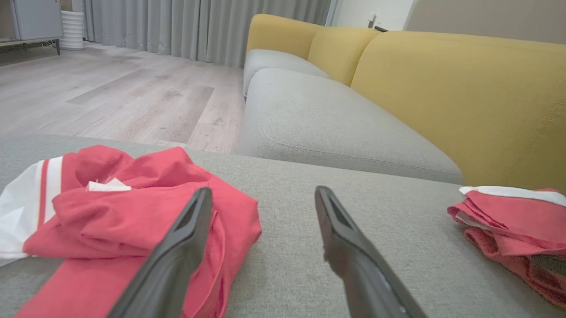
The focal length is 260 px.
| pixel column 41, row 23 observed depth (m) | 1.88 |
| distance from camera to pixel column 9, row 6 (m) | 1.60 |
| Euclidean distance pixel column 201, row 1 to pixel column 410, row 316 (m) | 3.68 |
